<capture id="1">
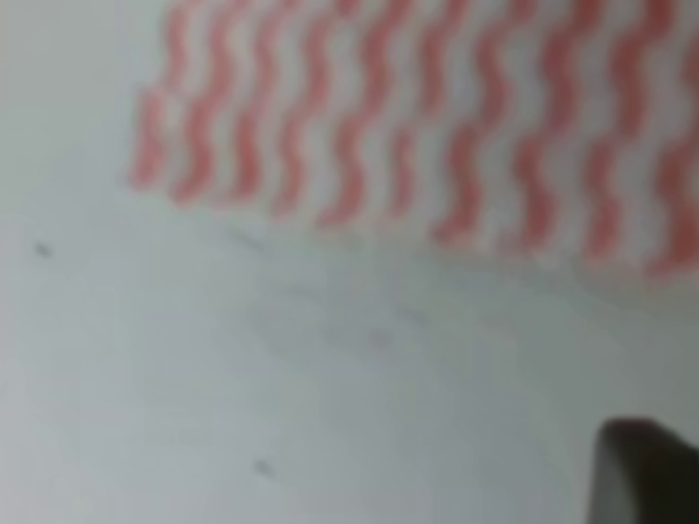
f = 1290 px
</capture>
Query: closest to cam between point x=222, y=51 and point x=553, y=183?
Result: point x=553, y=183
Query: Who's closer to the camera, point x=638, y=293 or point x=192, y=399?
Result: point x=638, y=293
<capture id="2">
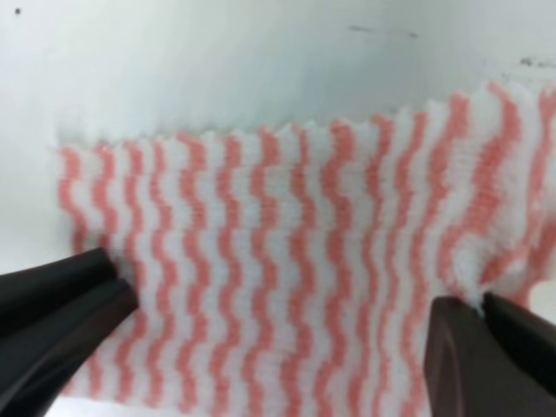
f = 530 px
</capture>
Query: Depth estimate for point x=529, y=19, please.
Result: 158 millimeters
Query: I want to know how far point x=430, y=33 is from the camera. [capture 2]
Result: 169 millimeters
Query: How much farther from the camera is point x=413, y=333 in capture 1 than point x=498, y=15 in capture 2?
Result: 110 millimeters
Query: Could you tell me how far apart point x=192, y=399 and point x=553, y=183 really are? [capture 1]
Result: 96 millimeters
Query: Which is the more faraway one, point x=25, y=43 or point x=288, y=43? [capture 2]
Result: point x=25, y=43
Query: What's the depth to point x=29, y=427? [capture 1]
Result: 318 millimeters
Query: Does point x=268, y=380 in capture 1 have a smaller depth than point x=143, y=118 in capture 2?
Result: no
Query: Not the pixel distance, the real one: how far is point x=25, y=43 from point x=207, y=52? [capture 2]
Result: 91 millimeters
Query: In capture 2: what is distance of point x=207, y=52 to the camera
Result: 200 millimeters
